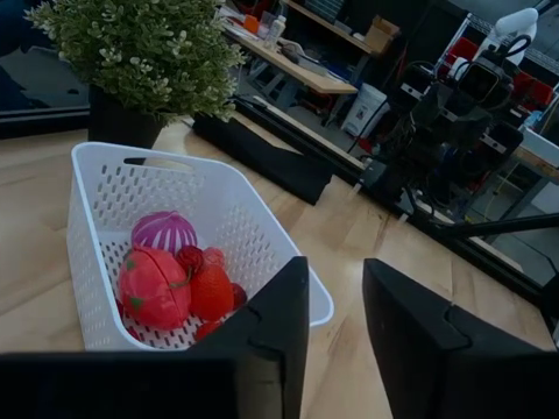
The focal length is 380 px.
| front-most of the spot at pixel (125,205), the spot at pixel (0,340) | The spot at pixel (0,340). |
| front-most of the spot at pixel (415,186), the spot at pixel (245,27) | The spot at pixel (415,186). |
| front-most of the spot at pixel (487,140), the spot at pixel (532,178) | The spot at pixel (487,140). |
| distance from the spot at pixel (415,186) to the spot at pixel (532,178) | 219.7 cm. |
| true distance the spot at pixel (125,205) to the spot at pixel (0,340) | 13.6 cm. |
